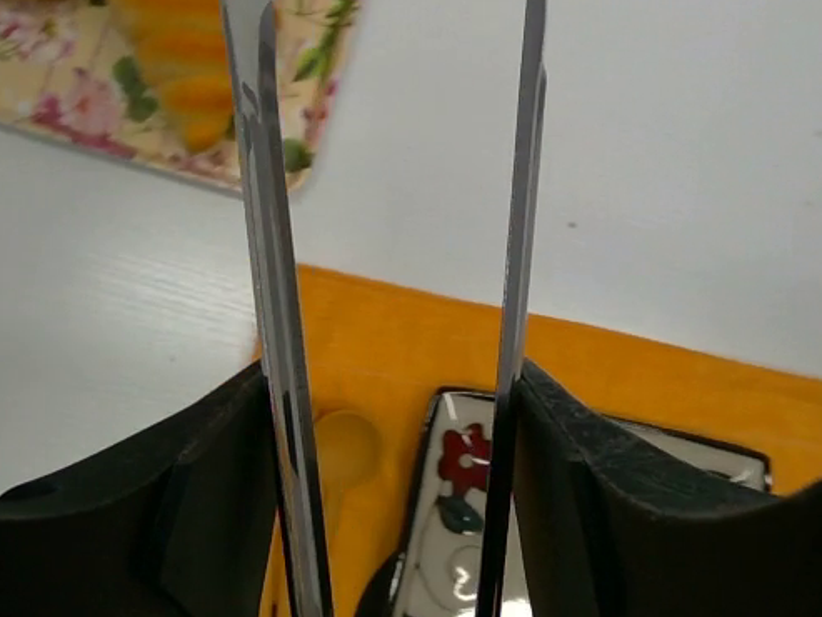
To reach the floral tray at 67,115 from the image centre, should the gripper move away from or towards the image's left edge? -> Towards
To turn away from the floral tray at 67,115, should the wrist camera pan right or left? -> Right
